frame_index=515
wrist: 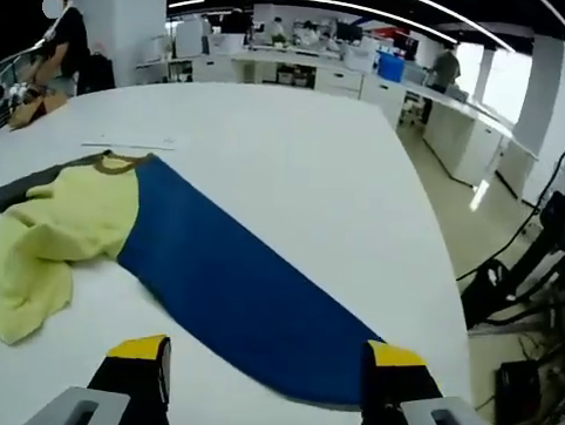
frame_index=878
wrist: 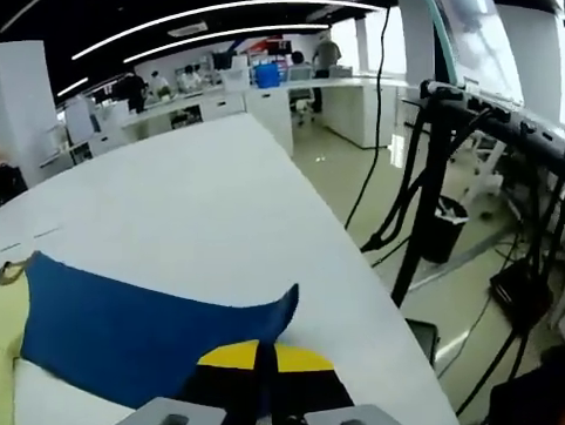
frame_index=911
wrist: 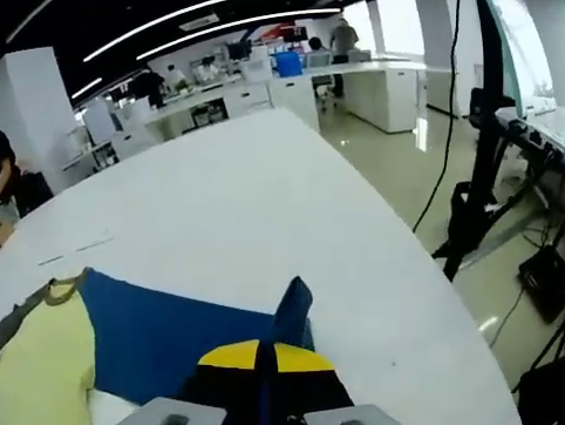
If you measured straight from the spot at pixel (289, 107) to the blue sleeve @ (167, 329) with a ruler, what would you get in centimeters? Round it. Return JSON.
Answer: {"result_cm": 220}
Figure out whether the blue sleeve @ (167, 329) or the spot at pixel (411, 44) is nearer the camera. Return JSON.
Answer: {"result": "blue sleeve @ (167, 329)"}
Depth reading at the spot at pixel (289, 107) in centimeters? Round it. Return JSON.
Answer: {"result_cm": 212}
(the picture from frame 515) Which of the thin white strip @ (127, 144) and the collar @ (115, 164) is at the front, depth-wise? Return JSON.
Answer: {"result": "collar"}
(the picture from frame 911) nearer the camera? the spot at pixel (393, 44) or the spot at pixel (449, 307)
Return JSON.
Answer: {"result": "spot at pixel (449, 307)"}
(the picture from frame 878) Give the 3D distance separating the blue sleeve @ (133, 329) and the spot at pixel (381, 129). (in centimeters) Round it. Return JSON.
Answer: {"result_cm": 285}
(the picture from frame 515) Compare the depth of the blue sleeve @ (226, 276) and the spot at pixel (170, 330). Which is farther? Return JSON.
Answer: {"result": "blue sleeve @ (226, 276)"}
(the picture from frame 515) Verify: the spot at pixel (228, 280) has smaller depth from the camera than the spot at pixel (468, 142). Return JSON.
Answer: {"result": true}
